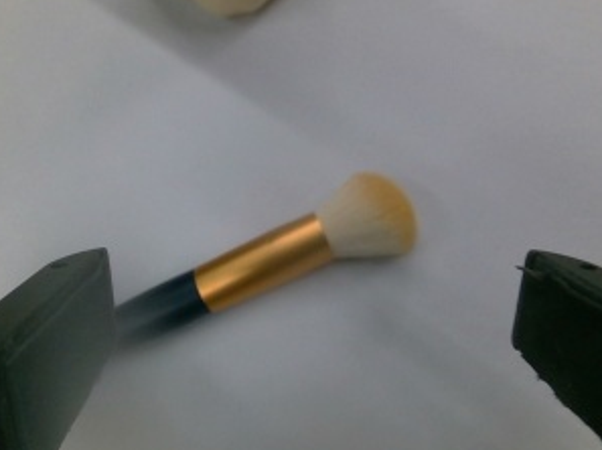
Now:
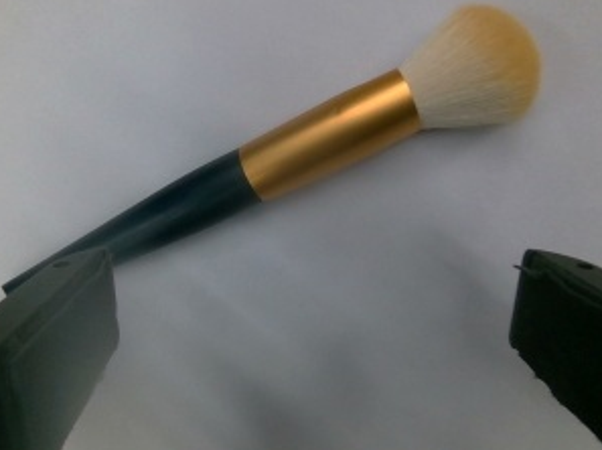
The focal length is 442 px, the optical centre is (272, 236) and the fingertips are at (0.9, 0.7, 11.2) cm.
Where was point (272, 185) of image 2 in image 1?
[219, 298]
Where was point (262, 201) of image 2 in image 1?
[211, 312]
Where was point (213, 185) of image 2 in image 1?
[172, 296]
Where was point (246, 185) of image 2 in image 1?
[197, 298]
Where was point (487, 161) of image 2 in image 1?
[390, 284]
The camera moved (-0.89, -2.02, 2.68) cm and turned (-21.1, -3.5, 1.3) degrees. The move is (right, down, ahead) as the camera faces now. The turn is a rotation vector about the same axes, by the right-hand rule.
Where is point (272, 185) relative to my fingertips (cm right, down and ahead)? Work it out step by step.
Same point in image 1: (219, 298)
Lens distortion: small
Without the rotation = (219, 298) rotated by (21.1, 3.5, -1.3) degrees = (245, 134)
Shift in y = 134 - 185 = -51 px
Pixels from centre = 134 - 236 = -102 px
Depth = (focal length * move down - pixels from centre * move ahead) / shift = (442 * (-2.02) - (-102) * 2.68) / (-51) = (-892.84 - (-273.36)) / (-51) = -619.48 / (-51) = 12.1 cm
Right of the camera = (x - centre x) * depth / focal length = (272 - 272) * 12.1 / 442 = 0.0 cm
Down from the camera = (y - centre y) * depth / focal length = (185 - 236) * 12.1 / 442 = -1.4 cm
Offset = (right, down, depth) - fingertips = (0.0, -1.4, 12.1) - (0.9, 0.7, 11.2) = (-0.9, -2.1, 0.9) cm
Between the fingers? no
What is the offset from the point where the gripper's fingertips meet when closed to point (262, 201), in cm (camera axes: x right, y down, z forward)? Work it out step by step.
Same point in image 1: (211, 312)
Lens distortion: small
Without the rotation = (211, 312) rotated by (21.1, 3.5, -1.3) degrees = (238, 148)
Shift in y = 148 - 201 = -53 px
Pixels from centre = 148 - 236 = -88 px
Depth = (focal length * move down - pixels from centre * move ahead) / shift = (442 * (-2.02) - (-88) * 2.68) / (-53) = (-892.84 - (-235.84)) / (-53) = -657 / (-53) = 12.4 cm
Right of the camera = (x - centre x) * depth / focal length = (262 - 272) * 12.4 / 442 = -0.3 cm
Down from the camera = (y - centre y) * depth / focal length = (201 - 236) * 12.4 / 442 = -1.0 cm
Offset = (right, down, depth) - fingertips = (-0.3, -1.0, 12.4) - (0.9, 0.7, 11.2) = (-1.2, -1.7, 1.2) cm
Between the fingers? no
